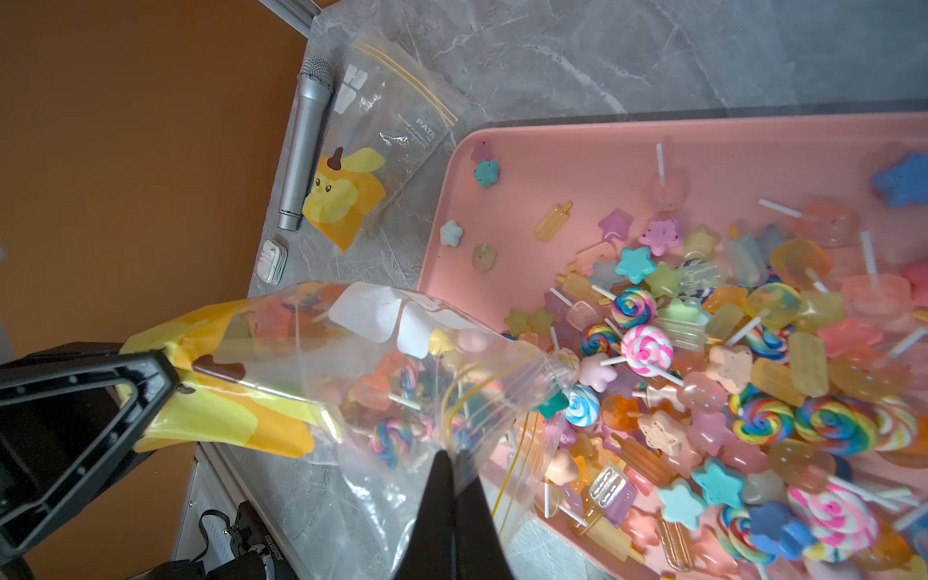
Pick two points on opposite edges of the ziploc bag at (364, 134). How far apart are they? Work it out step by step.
Physical size ≈ 19.6 cm
Opposite edges: (304, 214), (418, 63)
Apparent size = √((418 − 304)² + (214 − 63)²) = 189 px
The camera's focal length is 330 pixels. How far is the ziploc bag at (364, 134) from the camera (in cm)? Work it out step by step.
Distance from the camera = focal length × physical size / apparent size = 330 × 19.6 / 189 = 34.2 cm
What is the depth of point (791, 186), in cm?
18.6
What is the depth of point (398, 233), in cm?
37.4
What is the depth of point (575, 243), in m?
0.252
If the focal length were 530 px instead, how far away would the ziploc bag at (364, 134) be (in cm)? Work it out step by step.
Distance from the camera = focal length × physical size / apparent size = 530 × 19.6 / 189 = 55.0 cm
